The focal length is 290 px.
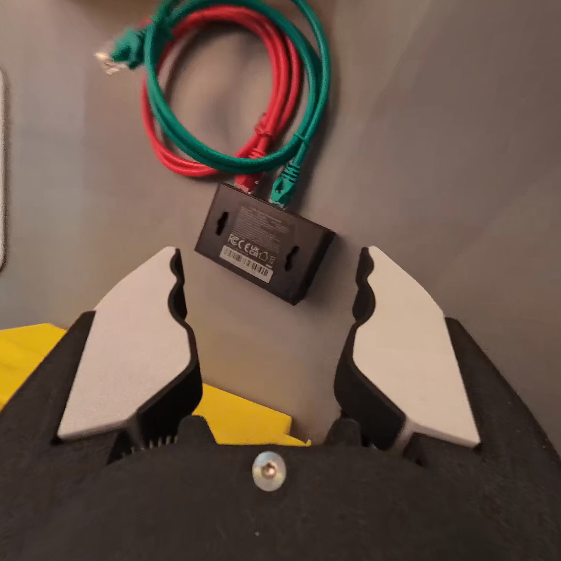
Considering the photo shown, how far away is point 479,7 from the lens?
15.7 cm

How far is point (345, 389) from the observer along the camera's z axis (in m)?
0.075

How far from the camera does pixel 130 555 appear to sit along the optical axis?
0.042 meters

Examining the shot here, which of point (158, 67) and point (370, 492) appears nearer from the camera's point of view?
point (370, 492)

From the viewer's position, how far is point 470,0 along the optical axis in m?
0.158

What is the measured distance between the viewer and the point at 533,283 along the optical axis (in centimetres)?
16.7

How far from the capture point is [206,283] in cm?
23.4

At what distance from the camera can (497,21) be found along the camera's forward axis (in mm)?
155

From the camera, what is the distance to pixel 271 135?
7.48 inches

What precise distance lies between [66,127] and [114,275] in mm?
147

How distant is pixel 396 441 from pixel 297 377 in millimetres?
159

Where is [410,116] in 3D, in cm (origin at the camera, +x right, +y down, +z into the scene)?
(7.9, -10.0, 17.4)

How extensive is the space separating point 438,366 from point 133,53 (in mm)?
226

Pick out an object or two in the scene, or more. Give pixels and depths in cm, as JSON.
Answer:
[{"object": "grey worktop", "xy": [471, 143], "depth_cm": 16.7}]

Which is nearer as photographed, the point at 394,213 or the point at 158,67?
the point at 394,213

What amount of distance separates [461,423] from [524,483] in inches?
0.47

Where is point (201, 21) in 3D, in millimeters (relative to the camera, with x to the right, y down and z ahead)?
(-57, -186, 197)

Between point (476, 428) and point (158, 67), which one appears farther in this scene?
point (158, 67)
